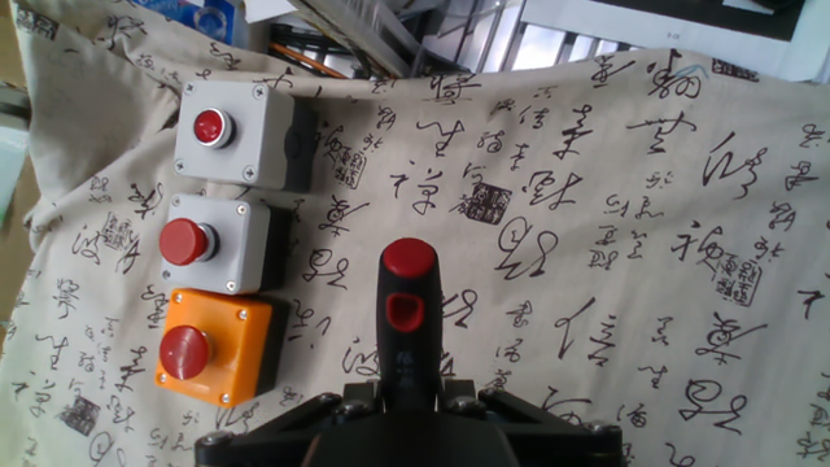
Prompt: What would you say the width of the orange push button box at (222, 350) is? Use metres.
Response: Close to 0.093m.

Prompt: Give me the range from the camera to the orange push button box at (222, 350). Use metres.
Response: It's roughly 0.451m from the lens.

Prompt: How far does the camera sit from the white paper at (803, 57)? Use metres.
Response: Its depth is about 0.405m.

